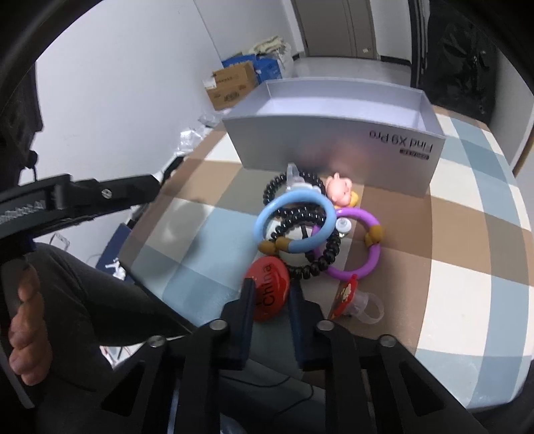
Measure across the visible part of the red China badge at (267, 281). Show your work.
Real size ≈ 3.5 cm
Opposite edges: (262, 256), (275, 315)
Apparent size = √((275 − 262)² + (315 − 256)²) = 60 px
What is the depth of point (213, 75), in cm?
89.9
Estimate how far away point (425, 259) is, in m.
0.109
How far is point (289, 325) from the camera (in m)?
0.113
